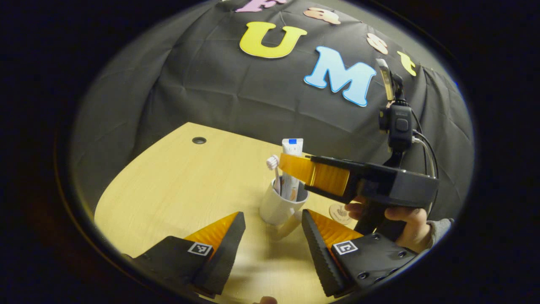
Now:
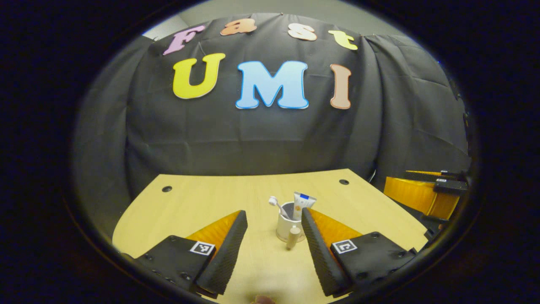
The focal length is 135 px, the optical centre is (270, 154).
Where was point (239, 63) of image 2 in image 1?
[318, 45]
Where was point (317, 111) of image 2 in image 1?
[370, 113]
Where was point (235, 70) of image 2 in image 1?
[312, 49]
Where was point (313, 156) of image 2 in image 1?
[349, 150]
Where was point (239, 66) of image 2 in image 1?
[318, 48]
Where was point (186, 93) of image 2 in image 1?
[254, 50]
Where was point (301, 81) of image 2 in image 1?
[367, 83]
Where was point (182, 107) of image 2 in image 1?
[243, 62]
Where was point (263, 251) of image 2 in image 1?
hidden
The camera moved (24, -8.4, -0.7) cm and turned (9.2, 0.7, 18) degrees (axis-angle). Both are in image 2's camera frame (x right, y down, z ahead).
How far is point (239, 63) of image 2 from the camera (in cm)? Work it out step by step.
Match in image 1: (318, 45)
Lens distortion: too large to triangulate
Depth by eye ≈ 60.3 cm
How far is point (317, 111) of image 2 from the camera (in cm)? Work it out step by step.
Match in image 1: (370, 113)
Lens distortion: too large to triangulate
Depth by eye ≈ 73.4 cm
